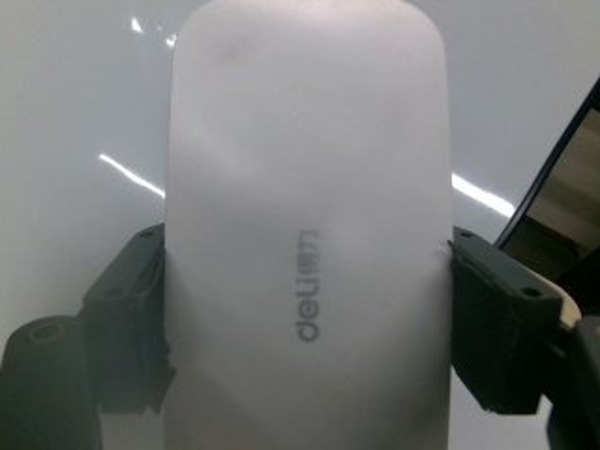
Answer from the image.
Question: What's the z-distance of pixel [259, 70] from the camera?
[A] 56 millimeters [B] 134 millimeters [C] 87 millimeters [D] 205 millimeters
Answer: [C]

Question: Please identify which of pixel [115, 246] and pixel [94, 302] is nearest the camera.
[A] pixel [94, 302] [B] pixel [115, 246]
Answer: [A]

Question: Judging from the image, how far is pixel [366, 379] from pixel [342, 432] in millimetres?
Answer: 12 millimeters

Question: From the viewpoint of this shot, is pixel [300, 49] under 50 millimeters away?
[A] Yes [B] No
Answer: [B]

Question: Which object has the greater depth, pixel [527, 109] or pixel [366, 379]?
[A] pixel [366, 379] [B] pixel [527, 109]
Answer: [B]

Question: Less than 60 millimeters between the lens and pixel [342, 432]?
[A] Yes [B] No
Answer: [B]

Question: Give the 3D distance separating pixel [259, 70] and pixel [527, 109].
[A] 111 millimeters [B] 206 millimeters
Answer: [A]

